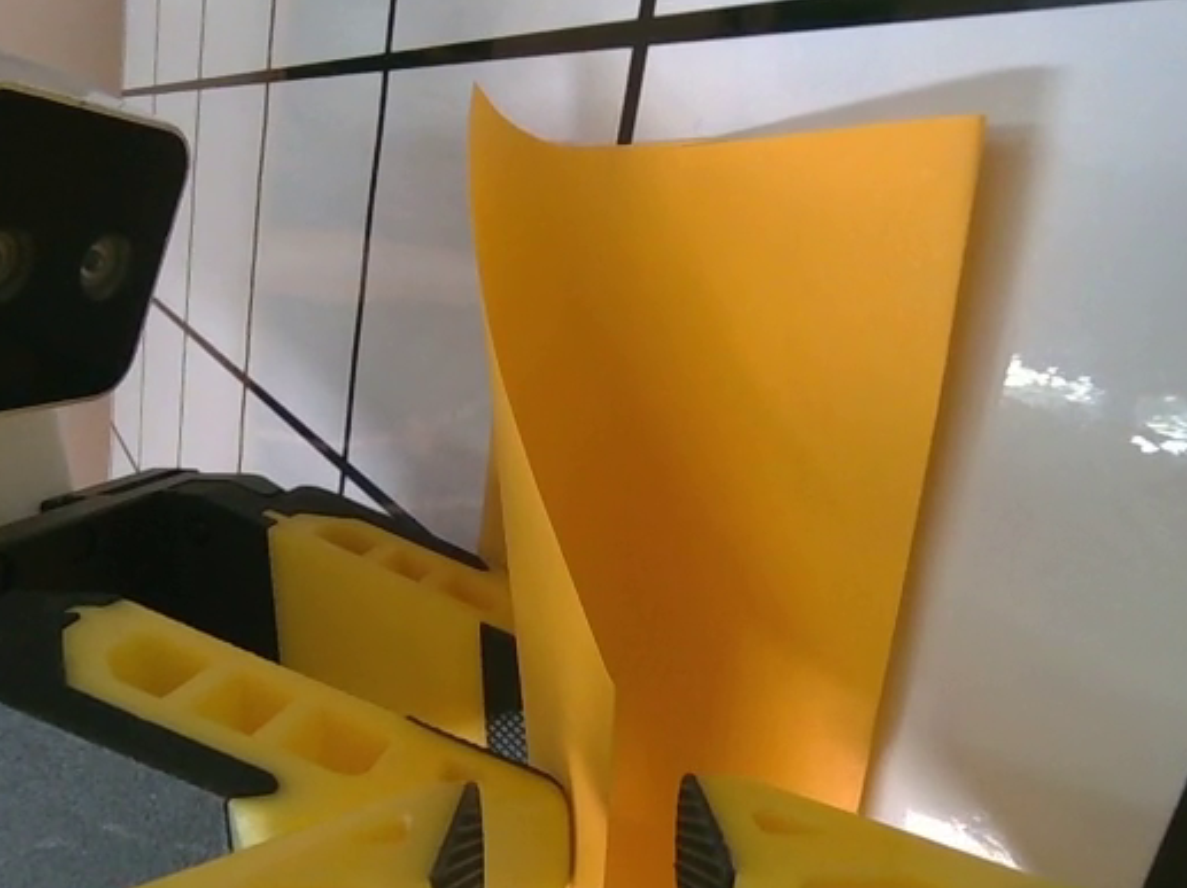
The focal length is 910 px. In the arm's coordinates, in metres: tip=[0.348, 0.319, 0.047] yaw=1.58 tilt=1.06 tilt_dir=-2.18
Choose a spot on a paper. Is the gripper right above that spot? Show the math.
Paper: at (717, 315)
Where the gripper would land: (806, 776)
Gap right in the picture ≈ -0.009 m
Gap up in the picture ≈ 0.059 m
Picture right, in the arm's axes = (cos(yaw), sin(yaw)) = (cos(1.58), sin(1.58)) = (-0.009, 1.000)
Picture up, in the arm's axes = (-sin(yaw), cos(yaw)) = (-1.000, -0.009)
Move = gap right × picture right + gap up × picture up = -0.009 × (-0.009, 1.000) + 0.059 × (-1.000, -0.009) = (-0.059, -0.010) m
New position = tip + move = (0.348, 0.319) + (-0.059, -0.010) = (0.289, 0.309) m
Length of the move = √((-0.059)² + (-0.010)²) = 0.060 m
Lined up (within 0.02 m)? 0.060 ≥ 0.02, so no
